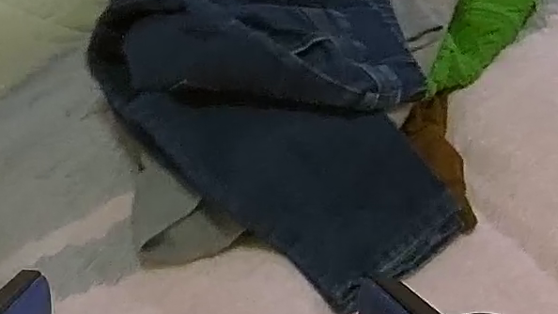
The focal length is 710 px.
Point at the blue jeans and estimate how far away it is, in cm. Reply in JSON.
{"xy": [251, 50], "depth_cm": 59.2}
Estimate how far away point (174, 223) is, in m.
0.618
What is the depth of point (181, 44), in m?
0.628
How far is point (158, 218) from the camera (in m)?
0.626
